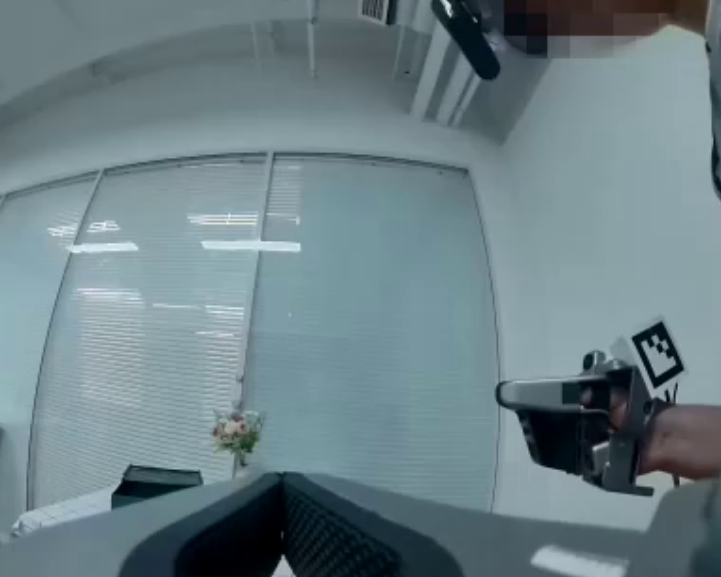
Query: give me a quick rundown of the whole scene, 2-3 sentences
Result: A pale room with large glass panels, with blinds visible behind some of them, and ceiling lights reflected in the glass. A bunch of flowers and a dark box sit low in the view, beyond the black gripper fingers at the bottom. On the right, a person's hand is in a hand-held metal and black device with a black-and-white square marker.
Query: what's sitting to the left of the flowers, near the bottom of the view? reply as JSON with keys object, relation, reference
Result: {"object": "dark box", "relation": "left of", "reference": "flowers"}
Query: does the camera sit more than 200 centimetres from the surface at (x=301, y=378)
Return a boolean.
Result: false
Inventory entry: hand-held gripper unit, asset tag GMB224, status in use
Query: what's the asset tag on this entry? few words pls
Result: Asset tag GMB224
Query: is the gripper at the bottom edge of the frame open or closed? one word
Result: Closed
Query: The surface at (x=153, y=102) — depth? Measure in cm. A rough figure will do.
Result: 162 centimetres
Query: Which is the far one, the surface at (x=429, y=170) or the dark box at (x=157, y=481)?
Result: the surface at (x=429, y=170)
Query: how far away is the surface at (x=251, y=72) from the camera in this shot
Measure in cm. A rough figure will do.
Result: 184 centimetres
